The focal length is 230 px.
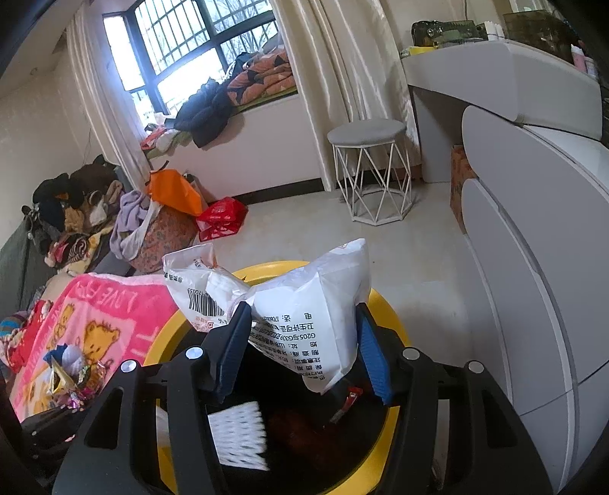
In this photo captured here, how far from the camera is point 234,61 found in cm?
107.4

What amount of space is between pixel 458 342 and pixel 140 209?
1.79 m

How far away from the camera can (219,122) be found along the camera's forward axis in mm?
1184

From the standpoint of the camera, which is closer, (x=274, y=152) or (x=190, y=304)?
(x=190, y=304)

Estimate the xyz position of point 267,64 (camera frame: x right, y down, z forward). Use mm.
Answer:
(-195, -1021, 976)

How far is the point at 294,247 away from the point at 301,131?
2.189ft

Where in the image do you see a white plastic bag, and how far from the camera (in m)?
(316, 316), 0.098 m

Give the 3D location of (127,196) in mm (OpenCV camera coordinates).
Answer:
(-1209, -370, 1241)

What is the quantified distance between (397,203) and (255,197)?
3.195ft

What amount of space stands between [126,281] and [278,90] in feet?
3.84

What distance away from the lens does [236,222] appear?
1.46 m

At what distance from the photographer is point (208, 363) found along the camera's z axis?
0.231 ft

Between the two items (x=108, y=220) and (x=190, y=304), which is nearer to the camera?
(x=190, y=304)

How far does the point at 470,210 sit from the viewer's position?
0.51 meters

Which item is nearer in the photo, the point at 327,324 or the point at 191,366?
the point at 191,366

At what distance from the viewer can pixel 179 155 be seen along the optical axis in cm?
145.9

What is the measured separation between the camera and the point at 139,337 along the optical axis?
268 millimetres

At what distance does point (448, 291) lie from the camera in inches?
27.37
